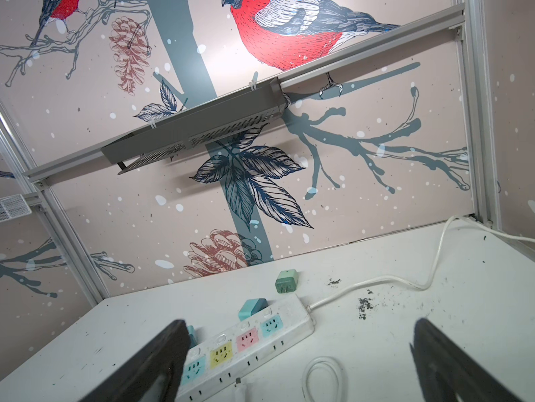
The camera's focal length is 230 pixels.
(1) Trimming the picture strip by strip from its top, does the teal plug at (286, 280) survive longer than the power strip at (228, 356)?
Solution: no
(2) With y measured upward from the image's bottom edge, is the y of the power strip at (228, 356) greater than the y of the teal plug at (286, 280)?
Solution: no
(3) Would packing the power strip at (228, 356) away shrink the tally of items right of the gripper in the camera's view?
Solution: no
